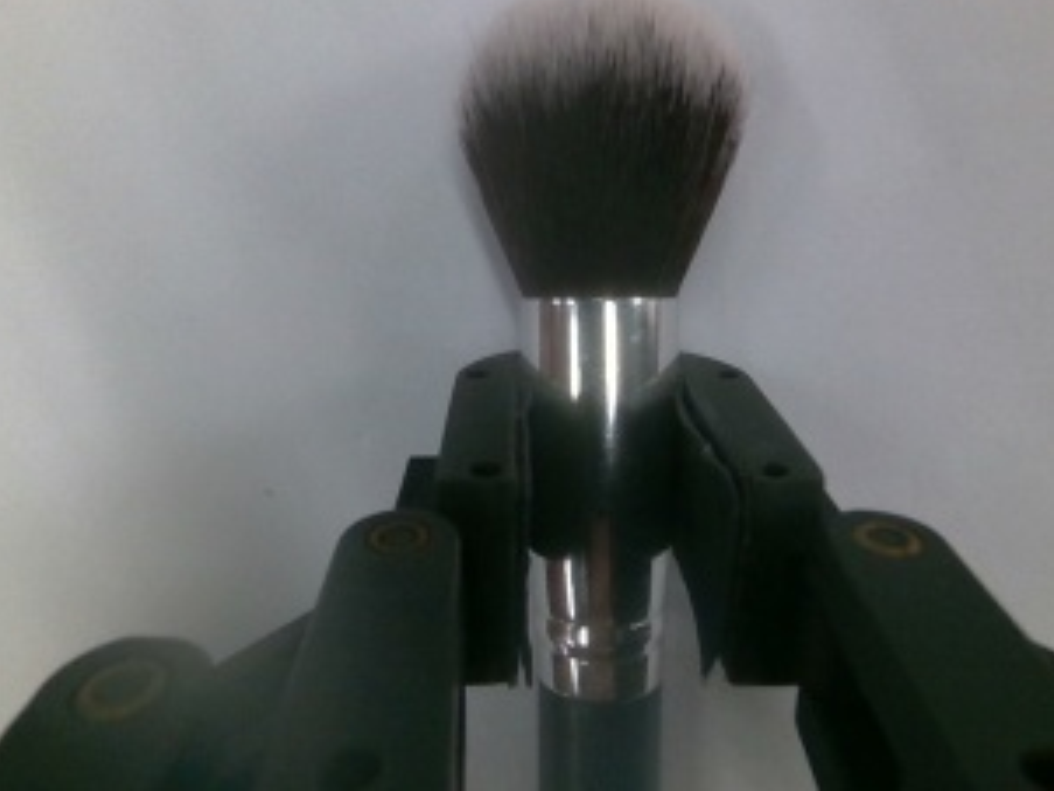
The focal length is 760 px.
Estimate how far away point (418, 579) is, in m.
0.061
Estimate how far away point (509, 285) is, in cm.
10.9
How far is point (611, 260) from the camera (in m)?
0.073
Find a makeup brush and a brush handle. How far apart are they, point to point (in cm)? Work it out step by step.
Makeup brush: pixel (604, 110), depth: about 6.8 cm
Brush handle: pixel (597, 733), depth: about 8.2 cm
Offset in the image plane: about 6.3 cm
Depth offset = 8.2 - 6.8 = 1.4 cm
Distance = sqrt(offset in the image plane^2 + depth offset^2) = sqrt(6.3^2 + 1.4^2) = 6.5 cm
